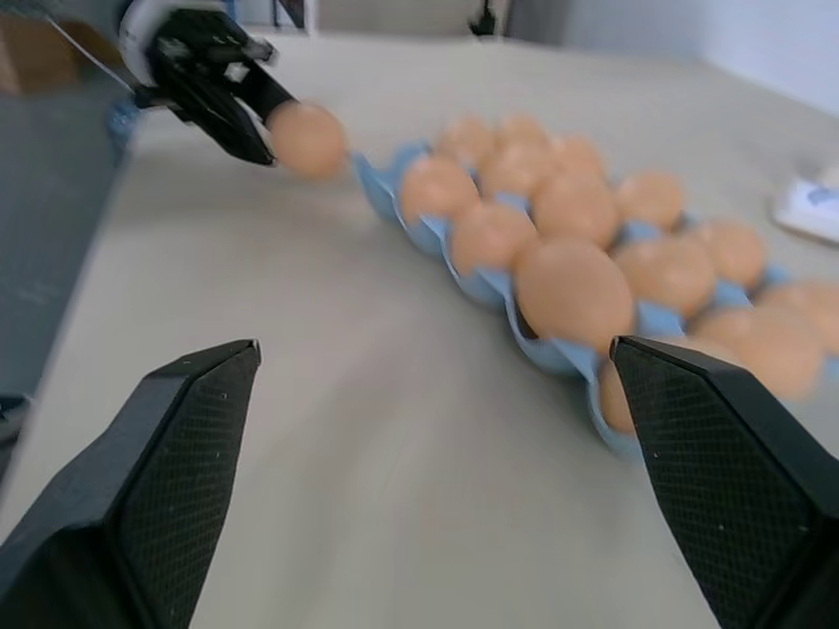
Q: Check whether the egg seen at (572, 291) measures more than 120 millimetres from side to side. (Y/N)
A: N.
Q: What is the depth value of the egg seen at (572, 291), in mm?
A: 201 millimetres.
